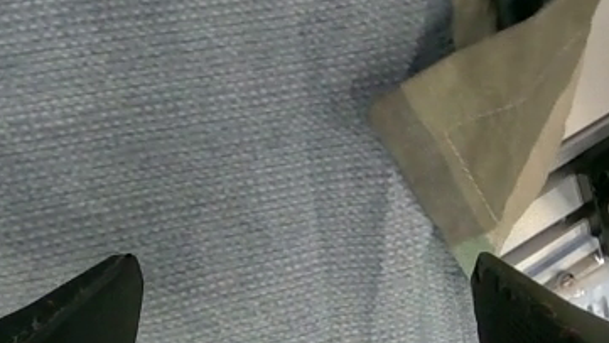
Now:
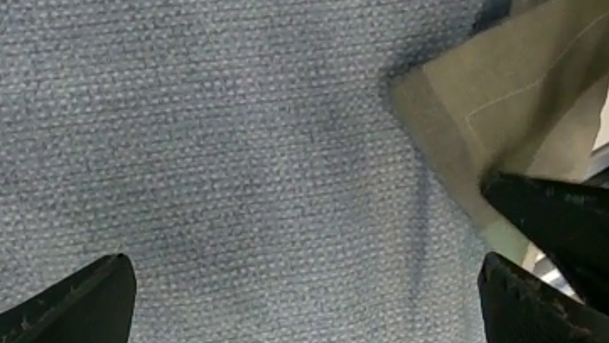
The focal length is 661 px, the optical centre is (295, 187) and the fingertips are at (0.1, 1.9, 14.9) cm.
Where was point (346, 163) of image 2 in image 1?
[291, 179]
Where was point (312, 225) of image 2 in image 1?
[259, 240]
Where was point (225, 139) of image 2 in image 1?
[168, 161]
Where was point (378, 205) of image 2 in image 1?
[329, 220]
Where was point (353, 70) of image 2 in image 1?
[295, 87]
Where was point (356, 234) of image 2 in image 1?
[305, 247]
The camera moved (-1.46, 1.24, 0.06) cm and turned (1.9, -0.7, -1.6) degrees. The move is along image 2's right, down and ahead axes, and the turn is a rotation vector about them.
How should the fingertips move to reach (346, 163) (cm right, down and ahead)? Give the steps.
Match in image 1: (291, 179)
Lens distortion: small
With the camera's turn undone = (291, 179) rotated by (-1.9, 0.7, 1.6) degrees = (299, 201)
Shift in x = 299 − 346 = -47 px
Pixels from centre = 299 − 295 = 4 px
Depth = (focal length × move right − pixels from centre × move ahead) / shift = (661 × (-1.46) − 4 × 0.06) / (-47) = (-965.06 − 0.24) / (-47) = -965.3 / (-47) = 20.5 cm
Right of the camera = (x − centre x) × depth / focal length = (346 − 295) × 20.5 / 661 = 1.6 cm
Down from the camera = (y − centre y) × depth / focal length = (163 − 187) × 20.5 / 661 = -0.7 cm
From the fingertips = (right, down, depth) − fingertips = (1.6, -0.7, 20.5) − (0.1, 1.9, 14.9) = (1.5, -2.6, 5.6) cm
Between the fingers? no
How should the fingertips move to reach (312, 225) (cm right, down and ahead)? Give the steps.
Match in image 1: (259, 240)
Lens distortion: small
With the camera's turn undone = (259, 240) rotated by (-1.9, 0.7, 1.6) degrees = (265, 261)
Shift in x = 265 − 312 = -47 px
Pixels from centre = 265 − 295 = -30 px
Depth = (focal length × move right − pixels from centre × move ahead) / shift = (661 × (-1.46) − (-30) × 0.06) / (-47) = (-965.06 − (-1.8)) / (-47) = -963.26 / (-47) = 20.5 cm
Right of the camera = (x − centre x) × depth / focal length = (312 − 295) × 20.5 / 661 = 0.5 cm
Down from the camera = (y − centre y) × depth / focal length = (225 − 187) × 20.5 / 661 = 1.2 cm
From the fingertips = (right, down, depth) − fingertips = (0.5, 1.2, 20.5) − (0.1, 1.9, 14.9) = (0.4, -0.7, 5.6) cm
Between the fingers? no
